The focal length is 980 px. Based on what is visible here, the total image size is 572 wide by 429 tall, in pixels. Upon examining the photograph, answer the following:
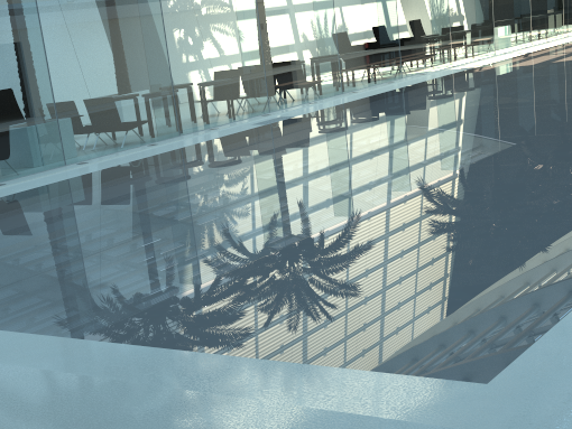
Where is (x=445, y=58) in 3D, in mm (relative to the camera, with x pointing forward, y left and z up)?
(26414, -4075, 3946)

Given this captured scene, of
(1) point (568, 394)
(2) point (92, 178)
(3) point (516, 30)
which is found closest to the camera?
(1) point (568, 394)

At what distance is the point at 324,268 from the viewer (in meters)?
6.88

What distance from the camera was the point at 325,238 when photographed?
7.86 meters

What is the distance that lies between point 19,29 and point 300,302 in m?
9.91

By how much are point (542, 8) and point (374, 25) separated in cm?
1065

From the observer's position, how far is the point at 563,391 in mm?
4178

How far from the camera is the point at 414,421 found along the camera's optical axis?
4005 mm

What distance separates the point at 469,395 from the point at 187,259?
3815 mm

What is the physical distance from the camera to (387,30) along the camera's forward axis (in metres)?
23.8

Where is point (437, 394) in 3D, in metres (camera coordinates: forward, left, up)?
(4.31, -0.67, -0.80)

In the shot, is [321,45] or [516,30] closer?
[321,45]

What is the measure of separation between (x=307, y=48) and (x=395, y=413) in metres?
17.4

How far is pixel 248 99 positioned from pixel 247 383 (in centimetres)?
1489

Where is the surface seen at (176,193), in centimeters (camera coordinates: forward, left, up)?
(1125, 125, 24)

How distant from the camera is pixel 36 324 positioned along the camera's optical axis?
6312 mm

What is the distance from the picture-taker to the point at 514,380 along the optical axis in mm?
4394

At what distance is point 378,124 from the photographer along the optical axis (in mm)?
15496

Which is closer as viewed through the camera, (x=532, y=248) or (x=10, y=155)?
(x=532, y=248)

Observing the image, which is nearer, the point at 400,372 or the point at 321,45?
the point at 400,372

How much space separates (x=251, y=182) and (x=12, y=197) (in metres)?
3.48

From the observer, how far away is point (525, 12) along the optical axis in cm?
3082

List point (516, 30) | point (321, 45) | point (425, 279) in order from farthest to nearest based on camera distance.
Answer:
1. point (516, 30)
2. point (321, 45)
3. point (425, 279)
